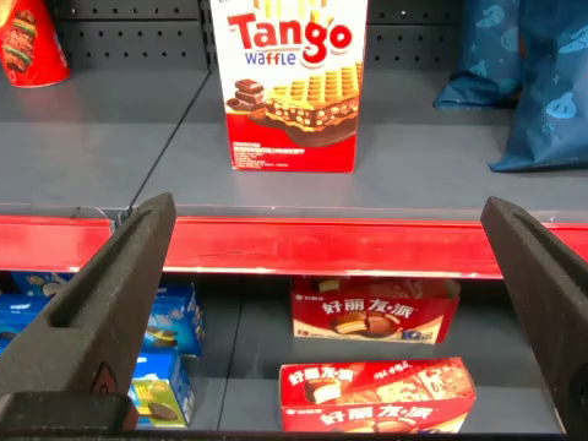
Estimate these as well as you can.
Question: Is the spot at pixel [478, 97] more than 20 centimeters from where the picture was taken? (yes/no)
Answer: Yes

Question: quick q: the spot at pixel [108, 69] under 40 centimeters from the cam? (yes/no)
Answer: No

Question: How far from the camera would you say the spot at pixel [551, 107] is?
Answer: 28.5 centimeters

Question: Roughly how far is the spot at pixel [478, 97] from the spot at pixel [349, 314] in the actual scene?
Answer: 37.2 centimeters

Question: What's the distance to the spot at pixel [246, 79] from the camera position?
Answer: 30.1 centimeters

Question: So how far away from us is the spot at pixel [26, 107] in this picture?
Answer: 43.8 centimeters

